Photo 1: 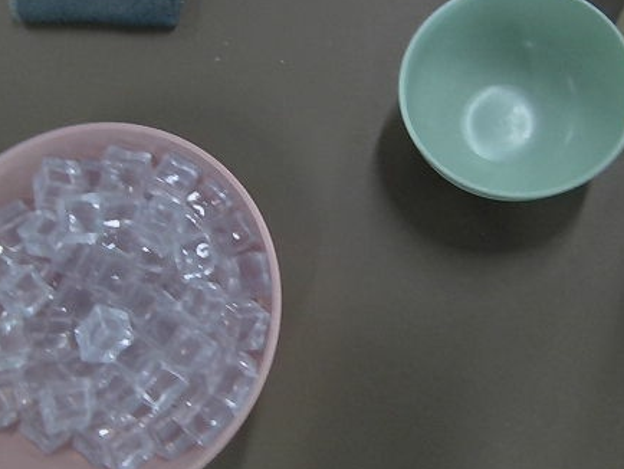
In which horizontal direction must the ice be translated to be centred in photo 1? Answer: Right
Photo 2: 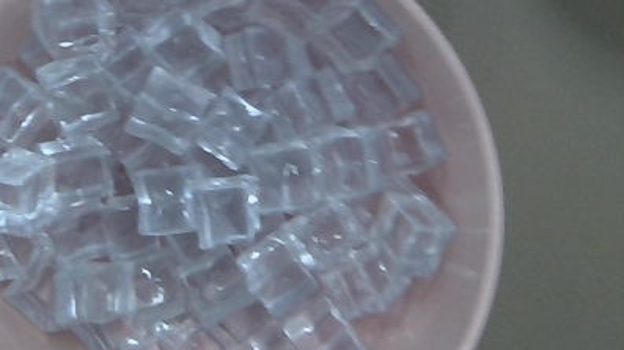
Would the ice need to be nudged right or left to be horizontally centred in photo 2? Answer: Right
